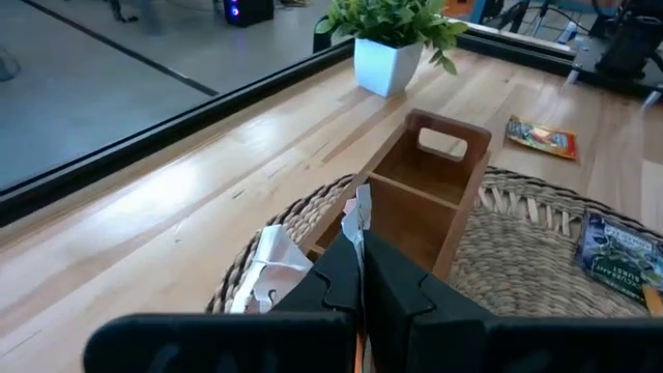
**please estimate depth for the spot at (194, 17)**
Looks like 3158mm.

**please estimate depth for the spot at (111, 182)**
Looks like 300mm.

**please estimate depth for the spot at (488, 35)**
Looks like 620mm.

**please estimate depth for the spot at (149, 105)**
Looks like 1944mm.

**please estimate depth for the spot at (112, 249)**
Looks like 247mm.

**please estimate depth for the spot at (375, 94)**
Looks like 451mm.

